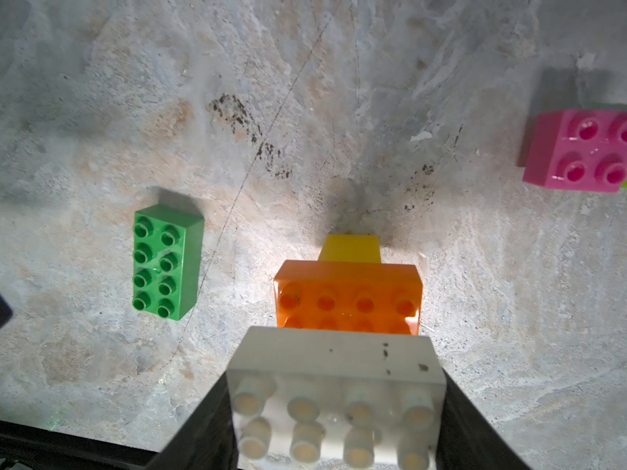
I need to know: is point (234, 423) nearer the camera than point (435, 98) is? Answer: yes
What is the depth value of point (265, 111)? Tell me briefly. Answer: From the lens, point (265, 111) is about 151 millimetres away.
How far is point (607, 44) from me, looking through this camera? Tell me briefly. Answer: The picture puts point (607, 44) at a depth of 116 millimetres.
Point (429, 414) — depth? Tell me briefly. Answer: The camera is separated from point (429, 414) by 73 millimetres.
